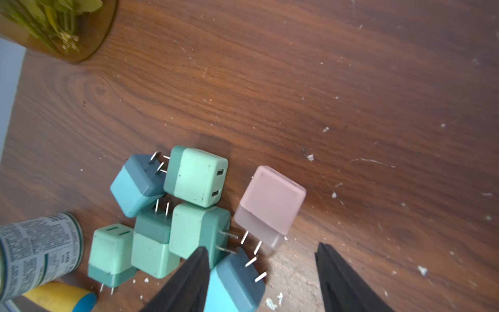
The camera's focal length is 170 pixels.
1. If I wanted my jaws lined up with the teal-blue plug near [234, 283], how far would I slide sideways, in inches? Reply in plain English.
The lateral move that lines the hand up with the teal-blue plug near [234, 283] is 0.7 in left.
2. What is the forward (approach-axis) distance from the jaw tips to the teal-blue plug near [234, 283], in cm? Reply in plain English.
The gripper's remaining advance to be level with the teal-blue plug near [234, 283] is 1.7 cm.
